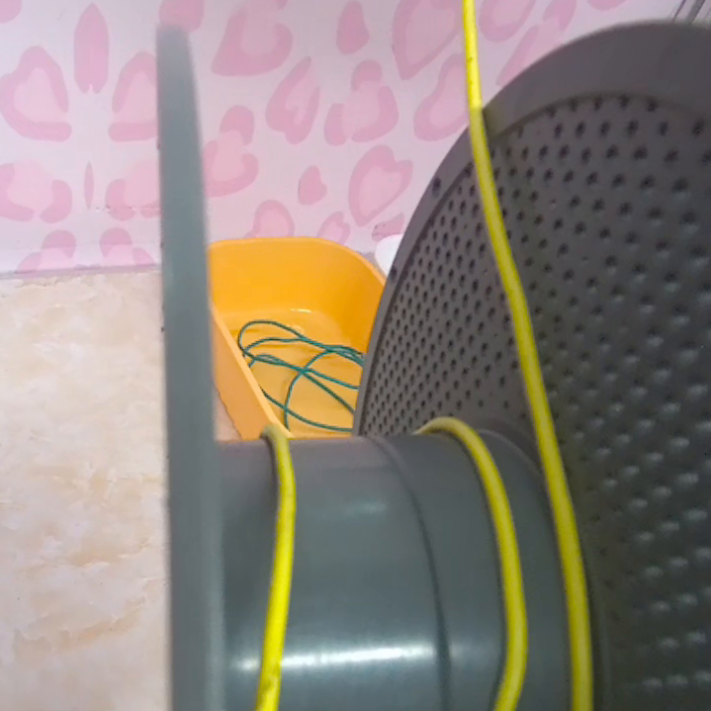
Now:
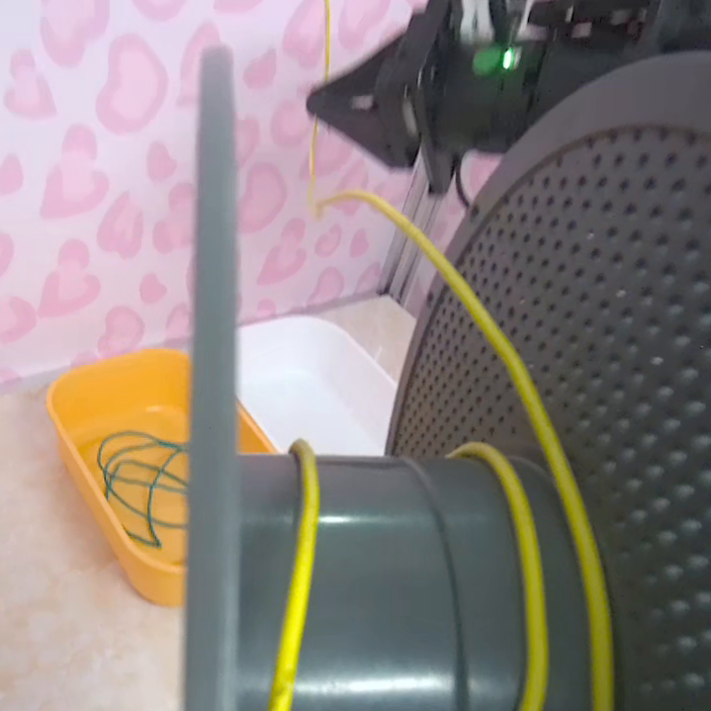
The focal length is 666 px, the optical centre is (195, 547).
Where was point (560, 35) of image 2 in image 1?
out of view
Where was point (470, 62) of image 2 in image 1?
moved
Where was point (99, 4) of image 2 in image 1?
out of view
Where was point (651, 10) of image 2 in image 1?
out of view
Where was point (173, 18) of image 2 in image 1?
out of view
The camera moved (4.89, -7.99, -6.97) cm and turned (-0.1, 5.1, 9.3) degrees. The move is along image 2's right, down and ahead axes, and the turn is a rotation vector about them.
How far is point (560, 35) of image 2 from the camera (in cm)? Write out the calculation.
Same point in image 1: out of view, so can't triangulate
Estimated depth: about 37.0 cm
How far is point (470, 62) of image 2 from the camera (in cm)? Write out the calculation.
Same point in image 1: it moved, so can't triangulate
Estimated depth: about 39.3 cm
